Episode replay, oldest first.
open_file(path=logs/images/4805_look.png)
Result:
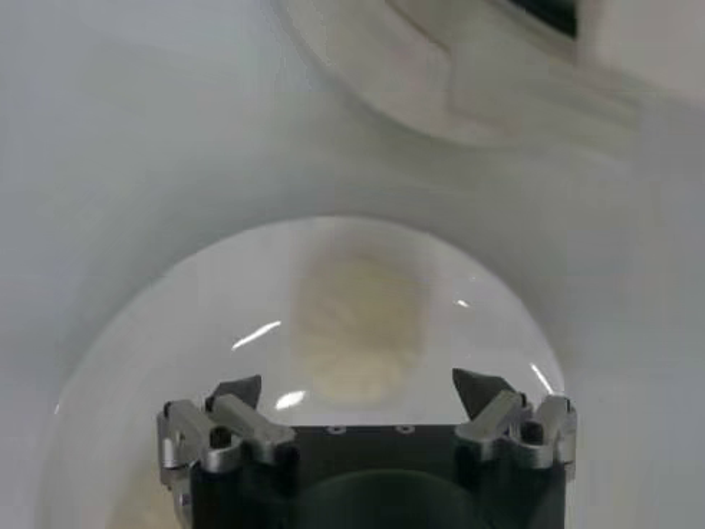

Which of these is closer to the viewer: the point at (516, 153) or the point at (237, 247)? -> point at (237, 247)
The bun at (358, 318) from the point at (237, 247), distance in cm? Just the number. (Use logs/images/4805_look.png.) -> 8.2
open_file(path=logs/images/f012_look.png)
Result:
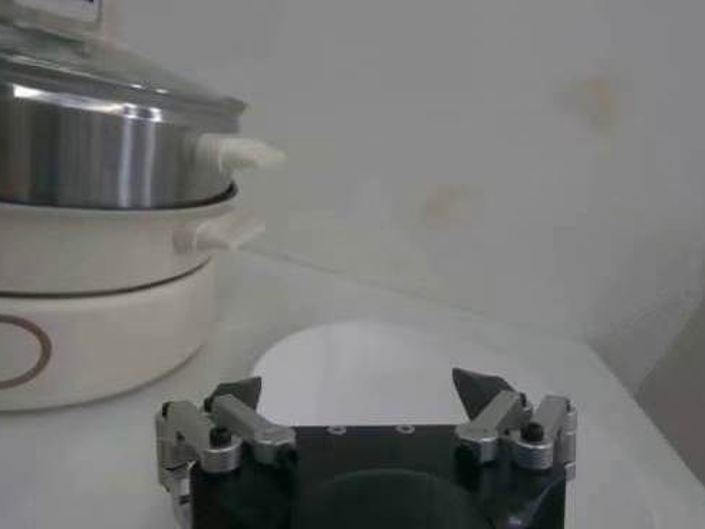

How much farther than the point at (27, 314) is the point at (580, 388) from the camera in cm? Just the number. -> 27.7
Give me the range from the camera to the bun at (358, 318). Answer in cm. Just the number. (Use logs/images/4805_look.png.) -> 28.1
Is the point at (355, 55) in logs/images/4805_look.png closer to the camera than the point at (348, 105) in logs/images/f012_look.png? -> Yes
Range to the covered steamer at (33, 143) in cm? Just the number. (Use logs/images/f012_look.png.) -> 24.6
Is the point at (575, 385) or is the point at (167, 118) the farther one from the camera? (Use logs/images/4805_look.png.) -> point at (575, 385)
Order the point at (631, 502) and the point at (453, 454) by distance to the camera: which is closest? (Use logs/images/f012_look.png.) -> point at (453, 454)
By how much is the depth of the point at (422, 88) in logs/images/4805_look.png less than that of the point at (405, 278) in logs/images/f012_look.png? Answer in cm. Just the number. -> 40.9
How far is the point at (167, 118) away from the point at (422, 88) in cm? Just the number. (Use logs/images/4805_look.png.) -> 15.4
